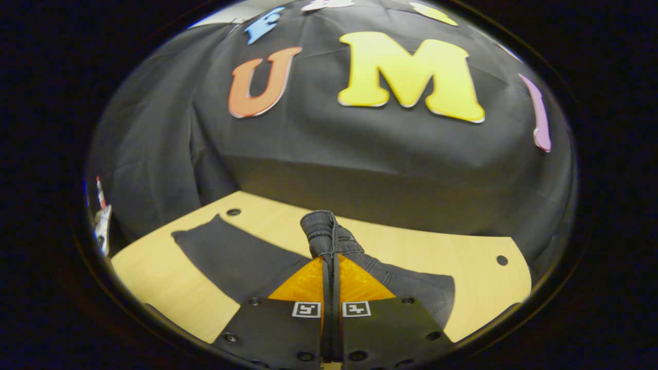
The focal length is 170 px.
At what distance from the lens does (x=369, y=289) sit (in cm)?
8.3

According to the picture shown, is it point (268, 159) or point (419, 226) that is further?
point (268, 159)

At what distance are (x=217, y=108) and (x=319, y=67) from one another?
0.442m

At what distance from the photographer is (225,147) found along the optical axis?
56.2cm

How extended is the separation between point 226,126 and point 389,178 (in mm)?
646

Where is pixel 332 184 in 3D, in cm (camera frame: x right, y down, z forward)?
(0.9, -1.8, 53.4)

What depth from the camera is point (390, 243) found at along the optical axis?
1.509 feet

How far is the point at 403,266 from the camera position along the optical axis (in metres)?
0.359

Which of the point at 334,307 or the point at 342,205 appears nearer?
the point at 334,307

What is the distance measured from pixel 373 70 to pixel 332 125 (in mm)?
240

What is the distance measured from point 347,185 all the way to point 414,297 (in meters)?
0.457

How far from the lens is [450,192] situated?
1.310ft

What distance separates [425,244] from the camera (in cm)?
44.1

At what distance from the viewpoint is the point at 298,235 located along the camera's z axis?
48.3 centimetres

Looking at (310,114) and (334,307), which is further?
(310,114)

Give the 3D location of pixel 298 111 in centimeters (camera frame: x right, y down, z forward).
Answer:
(-10.4, -29.5, 48.9)

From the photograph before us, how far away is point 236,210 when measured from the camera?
59.8cm

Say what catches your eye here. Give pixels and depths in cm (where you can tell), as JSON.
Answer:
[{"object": "dark grey denim jeans", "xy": [241, 262]}, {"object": "pale wooden worktop", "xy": [442, 251], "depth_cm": 39.6}]
